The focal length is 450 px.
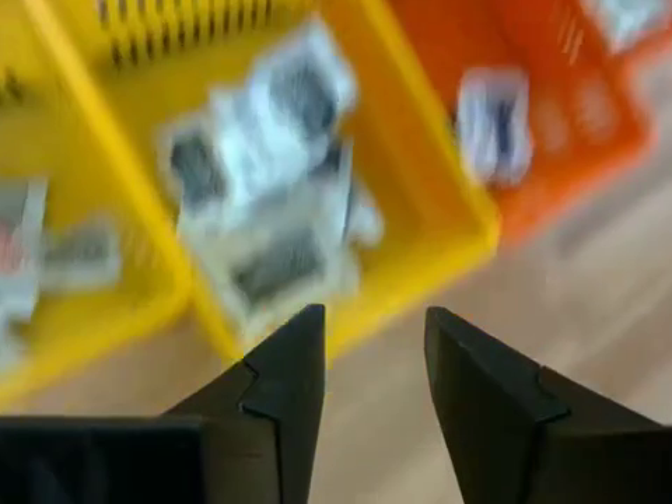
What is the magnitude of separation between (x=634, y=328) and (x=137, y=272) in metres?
0.280

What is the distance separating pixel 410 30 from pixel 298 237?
0.145 m

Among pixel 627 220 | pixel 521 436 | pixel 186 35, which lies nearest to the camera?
pixel 521 436

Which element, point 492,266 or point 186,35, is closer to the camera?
point 186,35

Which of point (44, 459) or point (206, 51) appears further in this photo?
point (206, 51)

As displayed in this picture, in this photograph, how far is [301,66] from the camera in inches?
7.45

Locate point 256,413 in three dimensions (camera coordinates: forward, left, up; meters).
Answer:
(0.059, 0.010, -0.021)

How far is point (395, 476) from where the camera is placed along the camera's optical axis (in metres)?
0.209

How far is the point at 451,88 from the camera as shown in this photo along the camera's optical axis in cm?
25.2

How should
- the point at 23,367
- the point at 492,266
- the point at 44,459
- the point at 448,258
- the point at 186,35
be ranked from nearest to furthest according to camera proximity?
the point at 44,459 < the point at 23,367 < the point at 448,258 < the point at 186,35 < the point at 492,266

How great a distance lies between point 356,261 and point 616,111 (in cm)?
15.2

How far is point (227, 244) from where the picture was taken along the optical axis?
0.171 m

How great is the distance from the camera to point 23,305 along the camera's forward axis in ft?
0.531

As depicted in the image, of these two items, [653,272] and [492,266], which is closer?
[492,266]

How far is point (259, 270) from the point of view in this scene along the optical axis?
0.589 ft

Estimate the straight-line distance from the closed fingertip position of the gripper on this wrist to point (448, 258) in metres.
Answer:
0.074

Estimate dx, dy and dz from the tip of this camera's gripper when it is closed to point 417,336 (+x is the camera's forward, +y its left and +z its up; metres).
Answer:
(0.116, -0.030, -0.022)

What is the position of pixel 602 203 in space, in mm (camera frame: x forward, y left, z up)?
(281, -166, 30)

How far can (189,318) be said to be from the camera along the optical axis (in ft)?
0.626

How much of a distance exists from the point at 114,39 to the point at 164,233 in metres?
0.092

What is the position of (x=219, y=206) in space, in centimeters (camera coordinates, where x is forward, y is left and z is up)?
(17.5, 4.5, 1.8)

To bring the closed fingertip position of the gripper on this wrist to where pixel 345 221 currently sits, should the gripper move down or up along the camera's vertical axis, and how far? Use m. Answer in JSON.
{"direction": "up", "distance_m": 0.033}

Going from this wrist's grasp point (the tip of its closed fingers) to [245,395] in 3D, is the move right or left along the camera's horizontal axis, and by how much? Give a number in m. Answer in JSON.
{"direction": "left", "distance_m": 0.023}

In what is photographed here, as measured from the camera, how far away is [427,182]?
0.626 ft

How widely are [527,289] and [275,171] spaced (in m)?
0.159

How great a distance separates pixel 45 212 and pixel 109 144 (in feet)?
0.199

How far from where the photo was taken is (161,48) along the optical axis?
0.194 metres
